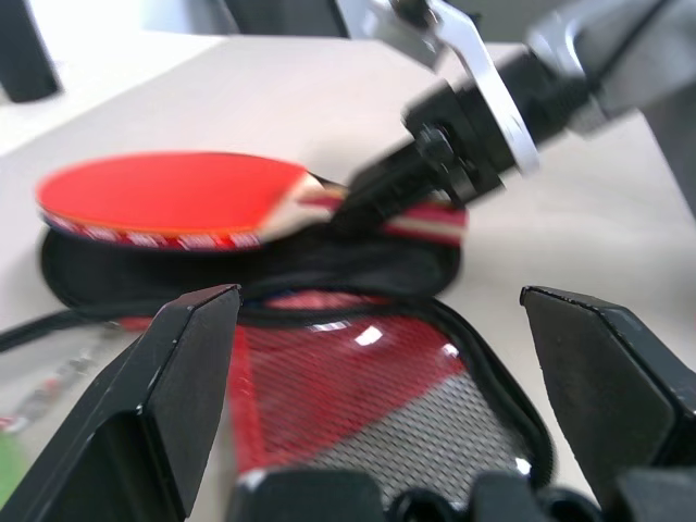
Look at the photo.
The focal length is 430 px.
[request] Camera-to-surface at (560, 347) range? A rough figure will do.
[reply] The surface at (560, 347) appears at a camera distance of 3 inches.
[request] Could you estimate how far the case at (370, 381) is from the camera? A rough figure will do.
[reply] The camera depth at the case at (370, 381) is 8 inches.
[request] Estimate the camera's range to the surface at (445, 390). A rough figure will do.
[reply] Relative to the camera, the surface at (445, 390) sits at a depth of 8 inches.
